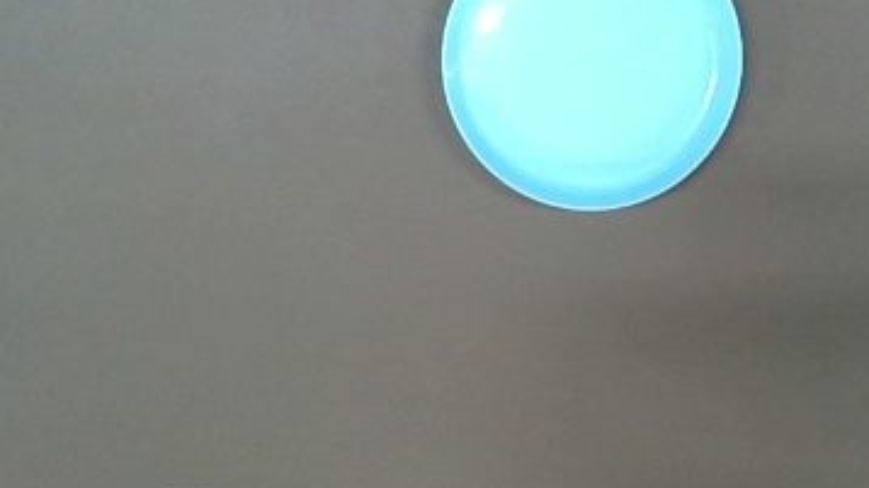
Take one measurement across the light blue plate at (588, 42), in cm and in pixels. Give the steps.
Actual size: about 18.5 cm
Edge pixels: (442, 59), (741, 59)
Apparent size = 741 - 442 = 299 px
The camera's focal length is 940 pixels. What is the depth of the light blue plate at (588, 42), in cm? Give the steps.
Depth = focal length * actual size / apparent size = 940 * 18.5 / 299 = 58.2 cm
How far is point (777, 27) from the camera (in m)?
0.60
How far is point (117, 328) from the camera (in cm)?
62.4
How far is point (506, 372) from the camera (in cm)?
62.7
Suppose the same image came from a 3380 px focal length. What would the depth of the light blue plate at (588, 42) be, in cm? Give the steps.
Depth = focal length * actual size / apparent size = 3380 * 18.5 / 299 = 209.1 cm
